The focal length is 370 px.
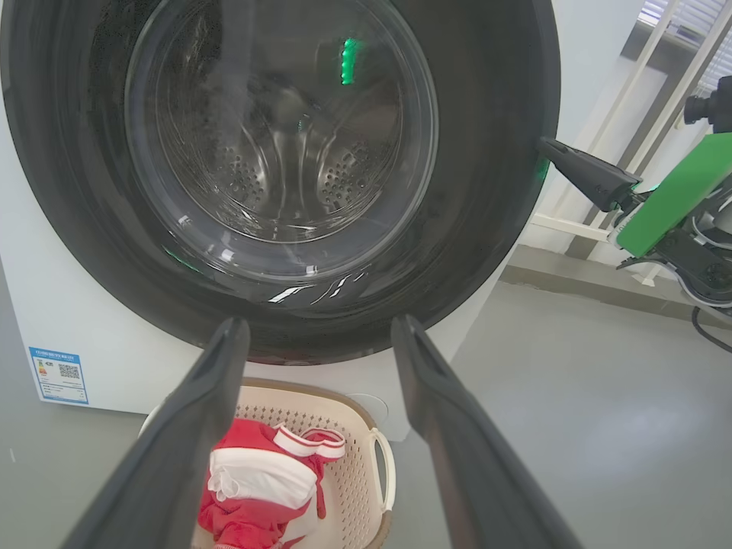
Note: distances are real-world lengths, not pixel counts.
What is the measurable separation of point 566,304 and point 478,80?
1347 millimetres

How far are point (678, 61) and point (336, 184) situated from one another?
5.440ft

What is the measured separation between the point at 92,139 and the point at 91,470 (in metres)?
0.459

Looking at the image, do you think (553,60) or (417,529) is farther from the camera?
(417,529)

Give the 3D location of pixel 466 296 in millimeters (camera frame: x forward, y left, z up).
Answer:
(451, -117, -27)

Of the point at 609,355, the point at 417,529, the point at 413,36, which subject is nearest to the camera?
the point at 413,36

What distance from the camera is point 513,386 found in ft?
3.148

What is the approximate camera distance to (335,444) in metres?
0.490

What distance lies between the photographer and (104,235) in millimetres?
360

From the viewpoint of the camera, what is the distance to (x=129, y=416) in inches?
21.89

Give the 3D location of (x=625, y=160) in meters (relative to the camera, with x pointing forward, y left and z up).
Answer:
(1.607, -1.034, 0.454)

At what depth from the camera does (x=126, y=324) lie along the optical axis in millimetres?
453

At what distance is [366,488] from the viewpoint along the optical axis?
18.82 inches

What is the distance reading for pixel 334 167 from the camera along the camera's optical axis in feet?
1.435

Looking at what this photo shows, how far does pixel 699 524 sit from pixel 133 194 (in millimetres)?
1146

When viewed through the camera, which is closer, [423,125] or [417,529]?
[423,125]

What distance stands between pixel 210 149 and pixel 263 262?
14.8cm

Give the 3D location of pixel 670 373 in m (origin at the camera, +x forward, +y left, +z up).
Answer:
(1.269, -0.981, -0.321)

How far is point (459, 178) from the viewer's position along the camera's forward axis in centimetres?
39.4

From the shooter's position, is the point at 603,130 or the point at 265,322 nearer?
the point at 265,322

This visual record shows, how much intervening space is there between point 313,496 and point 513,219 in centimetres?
42.8

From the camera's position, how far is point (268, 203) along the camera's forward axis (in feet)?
1.492

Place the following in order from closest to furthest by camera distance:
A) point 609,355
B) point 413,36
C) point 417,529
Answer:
1. point 413,36
2. point 417,529
3. point 609,355
